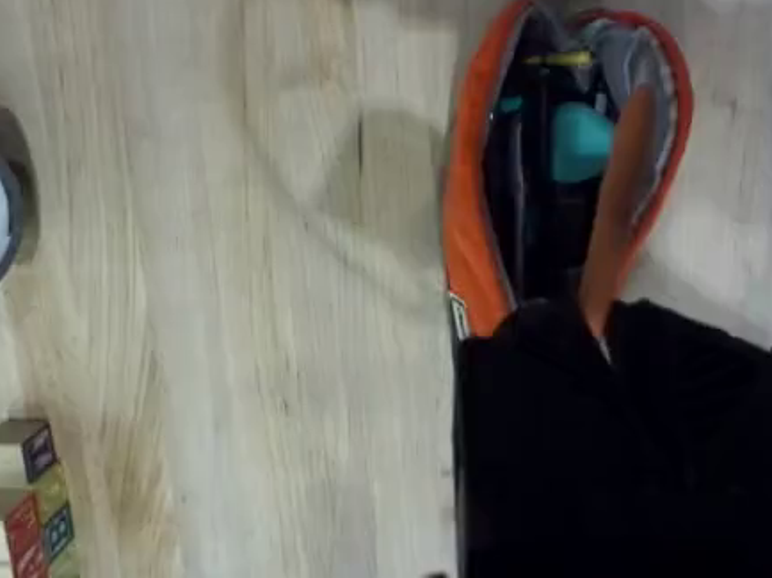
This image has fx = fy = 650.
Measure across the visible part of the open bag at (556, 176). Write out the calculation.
Real size ≈ 9.6 cm
Opposite edges: (449, 162), (668, 191)
Size in the image = sqrt((668 - 449)^2 + (191 - 162)^2) = 221 px
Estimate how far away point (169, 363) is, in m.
0.41
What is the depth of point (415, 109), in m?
0.37
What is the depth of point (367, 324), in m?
0.40
